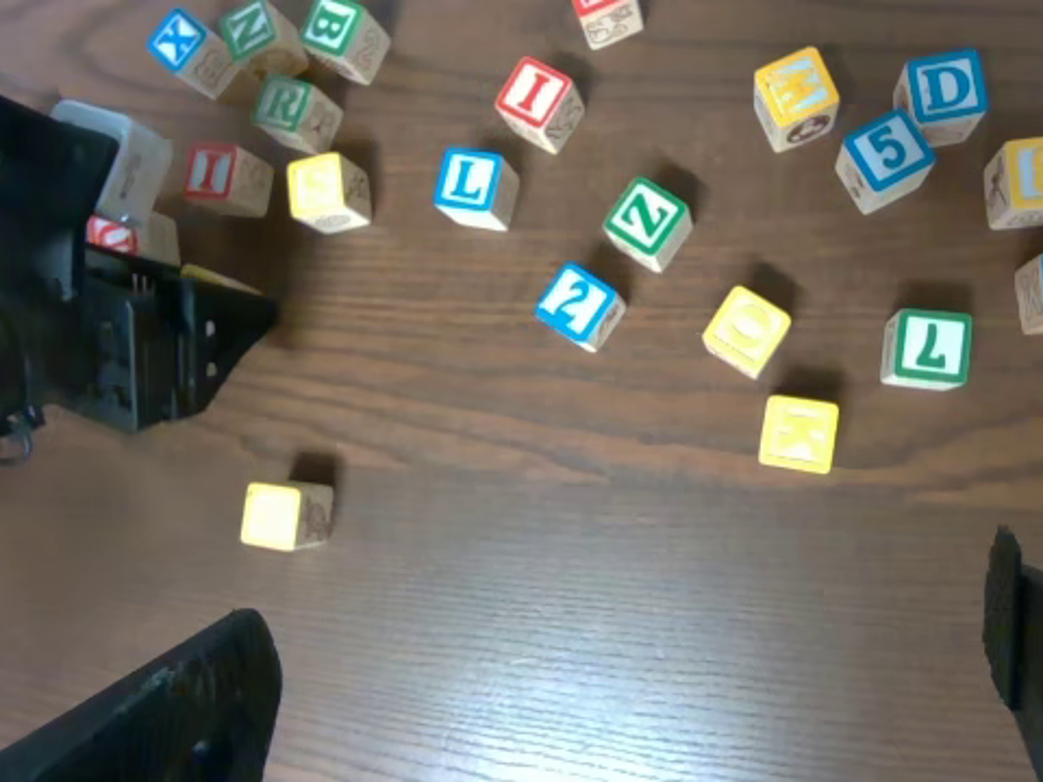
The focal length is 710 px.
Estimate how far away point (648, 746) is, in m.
0.334
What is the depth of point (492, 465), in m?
0.362
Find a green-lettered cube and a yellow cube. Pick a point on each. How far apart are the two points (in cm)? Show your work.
Green-lettered cube: at (926, 355), depth: about 29.9 cm
Yellow cube: at (748, 329), depth: about 31.4 cm
Gap across the image: about 7.4 cm
Depth gap = 31.4 - 29.9 = 1.5 cm
Total distance = sqrt(gap across the image^2 + depth gap^2) = sqrt(7.4^2 + 1.5^2) = 7.6 cm
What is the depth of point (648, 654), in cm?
33.8
